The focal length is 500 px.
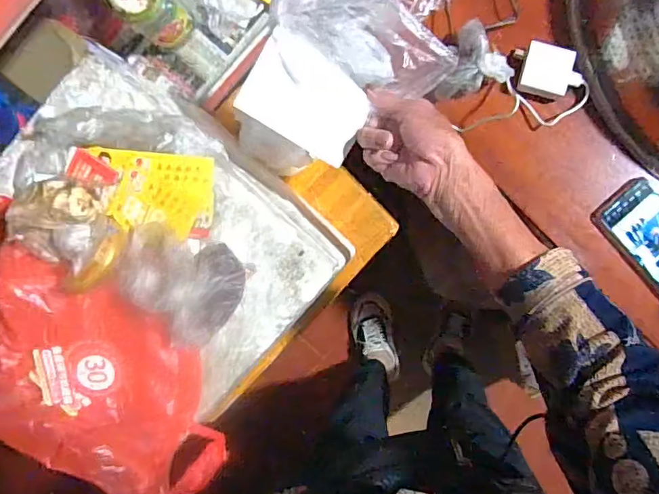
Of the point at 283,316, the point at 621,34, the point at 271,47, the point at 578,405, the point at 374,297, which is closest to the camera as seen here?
the point at 578,405

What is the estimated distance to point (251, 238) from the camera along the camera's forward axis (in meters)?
0.475

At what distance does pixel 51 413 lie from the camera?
486mm

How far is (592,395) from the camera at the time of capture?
1.097ft

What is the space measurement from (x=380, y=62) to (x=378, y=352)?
36.57 inches

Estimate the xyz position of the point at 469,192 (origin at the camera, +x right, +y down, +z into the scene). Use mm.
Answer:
(117, -45, 409)

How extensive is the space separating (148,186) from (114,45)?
0.416m

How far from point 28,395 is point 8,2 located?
316mm

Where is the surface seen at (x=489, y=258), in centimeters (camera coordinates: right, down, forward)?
(13.3, 1.0, 40.4)

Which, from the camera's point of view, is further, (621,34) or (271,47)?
(621,34)

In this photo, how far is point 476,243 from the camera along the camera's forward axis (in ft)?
1.345

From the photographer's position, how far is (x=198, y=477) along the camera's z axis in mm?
500

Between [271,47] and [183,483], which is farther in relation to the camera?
[183,483]

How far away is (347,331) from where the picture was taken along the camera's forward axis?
1.322 meters

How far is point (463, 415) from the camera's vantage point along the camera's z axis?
800 millimetres

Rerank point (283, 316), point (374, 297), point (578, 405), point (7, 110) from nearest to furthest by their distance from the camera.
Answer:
point (578, 405), point (283, 316), point (7, 110), point (374, 297)

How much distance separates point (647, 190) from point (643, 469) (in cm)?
44.7

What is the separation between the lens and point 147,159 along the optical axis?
0.468 meters

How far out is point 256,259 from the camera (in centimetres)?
47.2

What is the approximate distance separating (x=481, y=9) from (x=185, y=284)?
47.8 centimetres

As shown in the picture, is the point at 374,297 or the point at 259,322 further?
the point at 374,297

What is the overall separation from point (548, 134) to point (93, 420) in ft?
1.924

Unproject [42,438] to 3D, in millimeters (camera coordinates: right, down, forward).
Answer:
(-250, 172, 482)
